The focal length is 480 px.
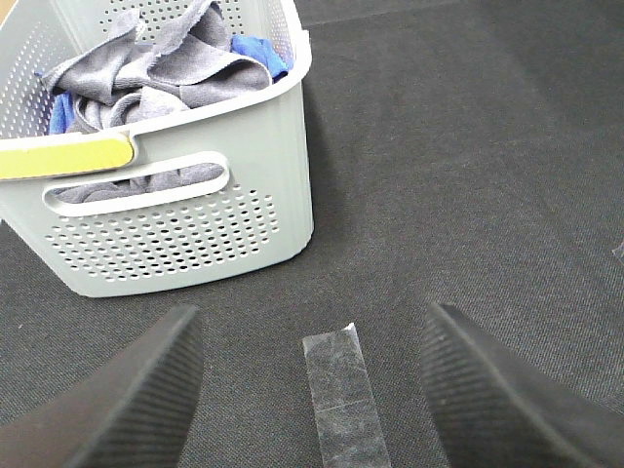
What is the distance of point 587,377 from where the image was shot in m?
0.348

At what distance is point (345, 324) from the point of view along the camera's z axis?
1.290 ft

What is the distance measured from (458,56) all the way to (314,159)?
10.26 inches

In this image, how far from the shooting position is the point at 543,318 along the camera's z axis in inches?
15.00

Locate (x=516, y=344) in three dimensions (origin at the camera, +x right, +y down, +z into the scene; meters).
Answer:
(0.157, 0.100, 0.369)

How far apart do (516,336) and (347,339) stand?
0.129 metres

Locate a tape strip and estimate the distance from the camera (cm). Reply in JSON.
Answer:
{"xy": [343, 395], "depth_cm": 35.6}

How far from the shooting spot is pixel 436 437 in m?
0.332

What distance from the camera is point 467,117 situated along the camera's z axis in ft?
1.801

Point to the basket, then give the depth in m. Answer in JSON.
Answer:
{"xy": [196, 235], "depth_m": 0.376}

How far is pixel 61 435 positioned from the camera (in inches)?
2.59

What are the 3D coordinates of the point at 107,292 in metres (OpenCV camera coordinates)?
(-0.174, 0.069, 0.416)

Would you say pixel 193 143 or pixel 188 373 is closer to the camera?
pixel 188 373

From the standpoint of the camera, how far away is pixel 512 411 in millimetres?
75

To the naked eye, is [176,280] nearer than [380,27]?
Yes

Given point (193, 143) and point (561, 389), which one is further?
point (193, 143)

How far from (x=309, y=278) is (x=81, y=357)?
19.8 centimetres

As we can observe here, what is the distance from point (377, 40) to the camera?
674mm

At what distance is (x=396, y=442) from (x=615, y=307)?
205mm
